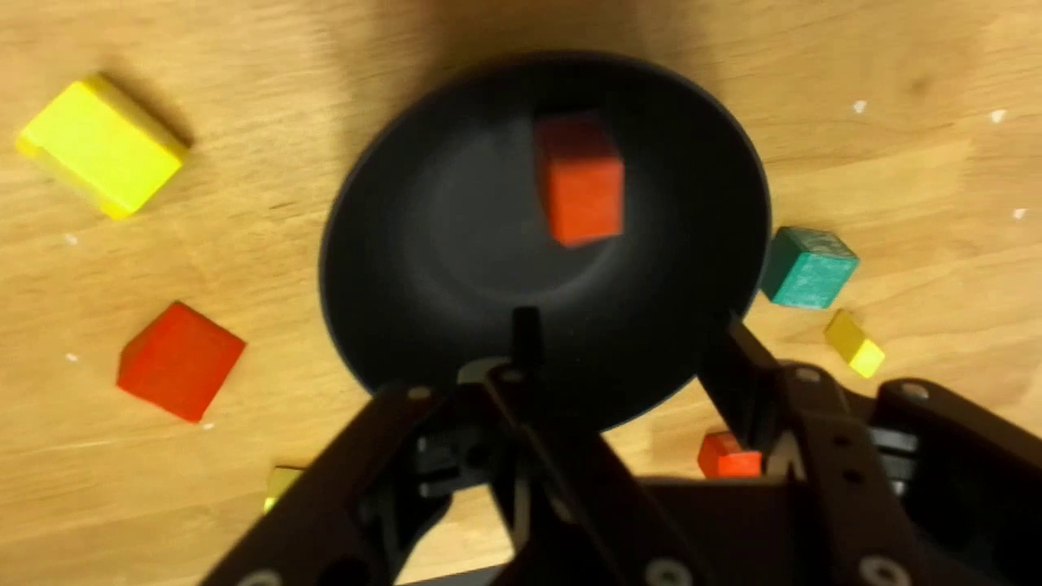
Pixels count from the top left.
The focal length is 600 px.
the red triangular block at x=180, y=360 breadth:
4.5 centimeters
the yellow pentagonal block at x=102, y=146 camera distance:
20.8 centimeters
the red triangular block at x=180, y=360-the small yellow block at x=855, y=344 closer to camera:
The red triangular block
